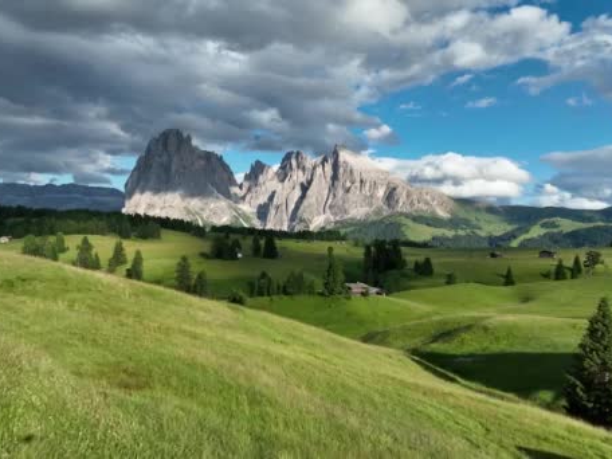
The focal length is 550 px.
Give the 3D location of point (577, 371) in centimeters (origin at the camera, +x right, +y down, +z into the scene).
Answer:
(2302, 1200, 4550)

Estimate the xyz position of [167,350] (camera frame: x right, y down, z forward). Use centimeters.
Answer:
(-496, 435, 1973)

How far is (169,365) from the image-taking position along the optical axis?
1782 centimetres

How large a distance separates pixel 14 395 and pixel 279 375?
12222 millimetres

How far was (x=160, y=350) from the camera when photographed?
1955 cm

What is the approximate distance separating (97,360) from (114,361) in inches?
22.2

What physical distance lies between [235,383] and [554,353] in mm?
62808

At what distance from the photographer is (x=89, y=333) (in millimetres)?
21142

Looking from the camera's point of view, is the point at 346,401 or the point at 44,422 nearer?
the point at 44,422

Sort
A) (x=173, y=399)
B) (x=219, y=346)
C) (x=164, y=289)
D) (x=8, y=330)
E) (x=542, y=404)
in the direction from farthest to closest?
(x=542, y=404) > (x=164, y=289) > (x=219, y=346) > (x=8, y=330) > (x=173, y=399)

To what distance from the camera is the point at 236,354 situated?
874 inches

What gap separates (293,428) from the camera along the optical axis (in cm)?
1428

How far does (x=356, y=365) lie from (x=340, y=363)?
5.15 ft

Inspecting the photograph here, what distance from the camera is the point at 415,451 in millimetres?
14553

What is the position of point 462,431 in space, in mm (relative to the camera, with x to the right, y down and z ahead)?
(5780, 7467, 19996)

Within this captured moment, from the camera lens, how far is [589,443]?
22.9 meters

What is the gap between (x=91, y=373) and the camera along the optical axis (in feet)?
52.9

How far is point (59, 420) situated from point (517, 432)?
1844cm

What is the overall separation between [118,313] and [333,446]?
65.4 feet

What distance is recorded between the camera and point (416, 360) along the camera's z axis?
2502 inches

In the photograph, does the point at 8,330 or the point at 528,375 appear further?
the point at 528,375

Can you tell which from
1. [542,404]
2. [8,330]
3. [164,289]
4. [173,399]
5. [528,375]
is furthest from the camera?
[528,375]

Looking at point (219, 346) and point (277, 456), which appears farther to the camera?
point (219, 346)
